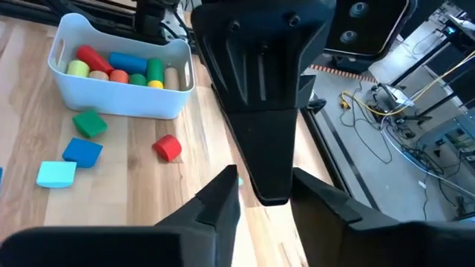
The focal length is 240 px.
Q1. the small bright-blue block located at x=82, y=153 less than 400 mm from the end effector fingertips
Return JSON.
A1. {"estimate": true}

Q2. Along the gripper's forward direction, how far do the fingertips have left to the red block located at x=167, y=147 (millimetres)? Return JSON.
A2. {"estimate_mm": 250}

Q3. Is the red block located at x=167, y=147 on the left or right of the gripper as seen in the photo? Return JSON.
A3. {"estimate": "left"}

